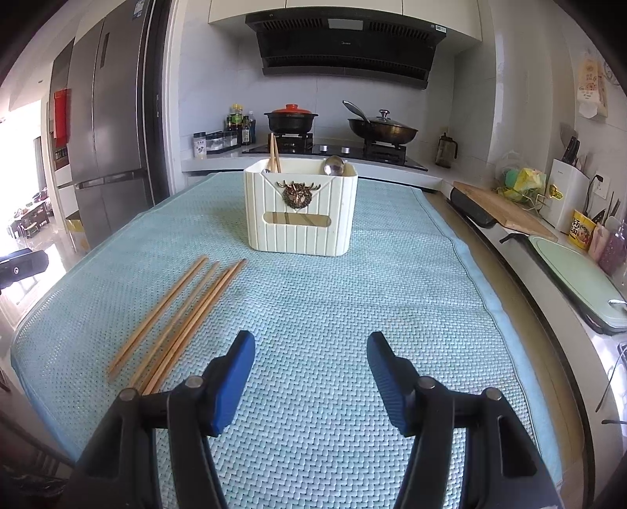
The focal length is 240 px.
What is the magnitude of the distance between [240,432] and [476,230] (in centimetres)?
63.9

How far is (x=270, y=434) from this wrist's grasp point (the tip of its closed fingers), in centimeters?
9.9

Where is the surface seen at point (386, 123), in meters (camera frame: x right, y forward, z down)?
(0.309, 0.800, -0.591)

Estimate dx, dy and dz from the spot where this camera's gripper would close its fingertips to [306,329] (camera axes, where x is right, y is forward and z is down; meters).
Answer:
(-0.005, 0.120, 0.025)

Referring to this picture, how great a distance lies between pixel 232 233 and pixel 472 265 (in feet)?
1.468

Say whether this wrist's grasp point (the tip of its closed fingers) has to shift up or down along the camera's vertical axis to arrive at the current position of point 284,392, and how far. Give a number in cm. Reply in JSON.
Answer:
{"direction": "down", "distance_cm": 6.8}

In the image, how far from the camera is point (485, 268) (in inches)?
14.42

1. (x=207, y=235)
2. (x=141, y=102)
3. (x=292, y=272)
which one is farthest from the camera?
(x=141, y=102)

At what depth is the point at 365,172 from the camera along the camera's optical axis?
76.9 cm

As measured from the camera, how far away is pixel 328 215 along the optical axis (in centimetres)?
32.8

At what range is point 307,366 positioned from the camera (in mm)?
212

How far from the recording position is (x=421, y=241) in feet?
1.379

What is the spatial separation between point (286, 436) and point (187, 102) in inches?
45.23

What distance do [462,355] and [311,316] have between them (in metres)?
0.181

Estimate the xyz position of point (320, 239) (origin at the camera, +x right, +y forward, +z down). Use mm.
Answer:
(16, 350, -47)

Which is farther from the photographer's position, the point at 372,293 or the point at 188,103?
the point at 188,103

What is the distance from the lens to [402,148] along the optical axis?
90.2cm

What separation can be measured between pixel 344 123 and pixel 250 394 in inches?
53.96

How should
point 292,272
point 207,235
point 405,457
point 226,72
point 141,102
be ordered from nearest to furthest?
point 405,457
point 292,272
point 207,235
point 141,102
point 226,72

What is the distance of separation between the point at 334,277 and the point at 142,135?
3.352 ft

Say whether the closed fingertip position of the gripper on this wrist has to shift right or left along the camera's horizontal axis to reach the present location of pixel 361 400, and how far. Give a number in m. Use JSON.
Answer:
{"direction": "right", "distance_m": 0.043}

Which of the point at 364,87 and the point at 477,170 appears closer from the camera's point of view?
the point at 477,170

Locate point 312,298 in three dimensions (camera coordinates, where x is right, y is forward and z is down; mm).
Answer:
(3, 293, 33)

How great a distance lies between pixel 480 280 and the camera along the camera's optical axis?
334 mm

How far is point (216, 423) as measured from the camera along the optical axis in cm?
6.1

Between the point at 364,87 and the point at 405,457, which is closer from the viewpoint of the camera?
the point at 405,457

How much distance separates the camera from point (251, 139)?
1.208 m
